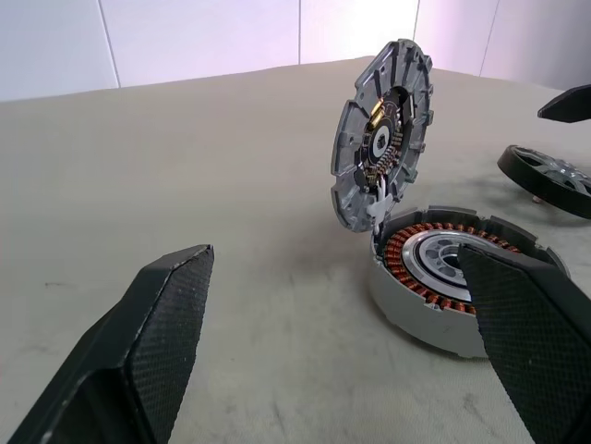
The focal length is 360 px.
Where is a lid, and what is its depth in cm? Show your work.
Pixel: (379, 148)
Opposite edges: (354, 231), (408, 40)
Span in the image = sqrt((408 - 354)^2 + (231 - 40)^2) = 198 px
Actual span ≈ 9.2 cm
Distance = focal length * actual span / span in the image = 360 * 9.2 / 198 = 16.7 cm
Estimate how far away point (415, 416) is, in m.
0.141
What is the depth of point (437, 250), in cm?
19.2
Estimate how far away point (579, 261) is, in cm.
22.2
